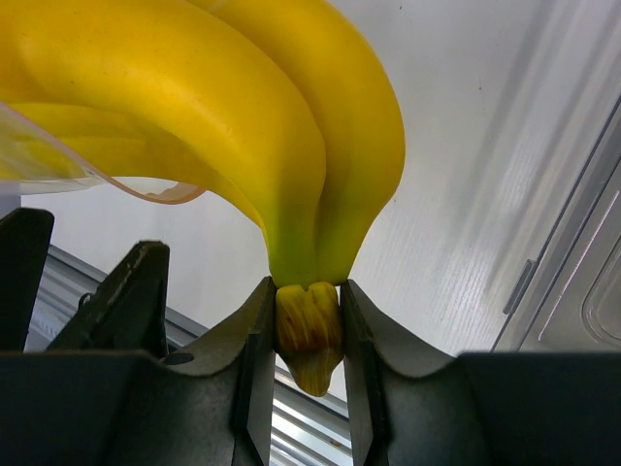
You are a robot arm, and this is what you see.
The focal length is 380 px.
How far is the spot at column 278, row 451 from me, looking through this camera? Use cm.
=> 44.7 cm
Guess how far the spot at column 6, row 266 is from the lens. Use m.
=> 0.140 m
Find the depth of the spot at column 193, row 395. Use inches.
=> 1.9 in
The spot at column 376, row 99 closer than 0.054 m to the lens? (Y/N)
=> N
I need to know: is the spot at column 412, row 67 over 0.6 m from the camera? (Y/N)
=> N
